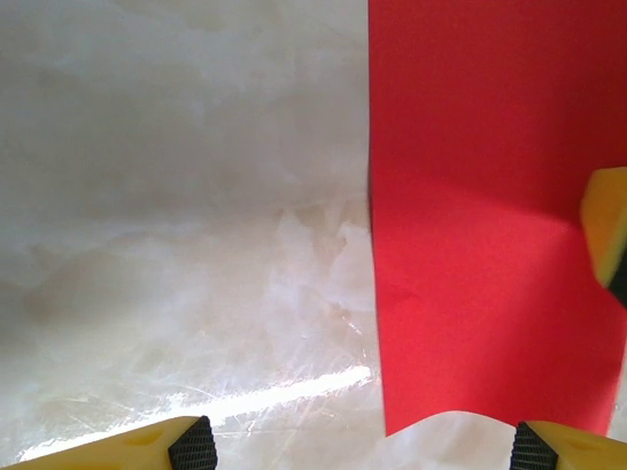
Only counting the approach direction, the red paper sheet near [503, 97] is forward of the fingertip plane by 4.6 in.
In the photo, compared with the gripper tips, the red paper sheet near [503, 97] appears higher.
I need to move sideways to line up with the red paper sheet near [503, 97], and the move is 2.1 in to the right.
